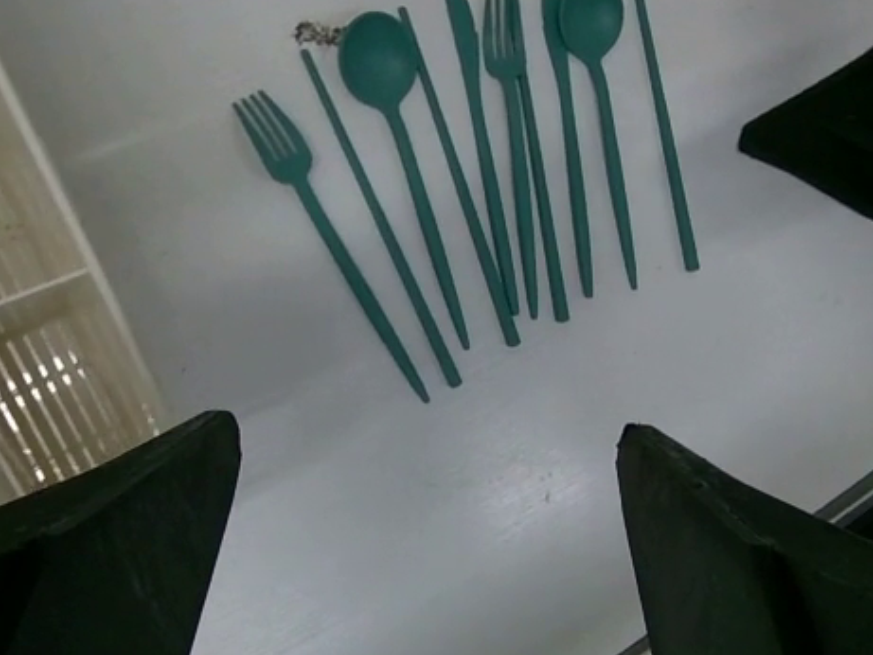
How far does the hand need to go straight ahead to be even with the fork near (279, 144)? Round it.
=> About 22 cm along the axis.
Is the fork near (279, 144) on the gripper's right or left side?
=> Left.
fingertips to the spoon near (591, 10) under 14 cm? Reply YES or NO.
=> NO
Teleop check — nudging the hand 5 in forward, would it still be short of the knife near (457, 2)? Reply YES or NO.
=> YES
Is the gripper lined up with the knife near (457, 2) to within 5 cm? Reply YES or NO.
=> NO
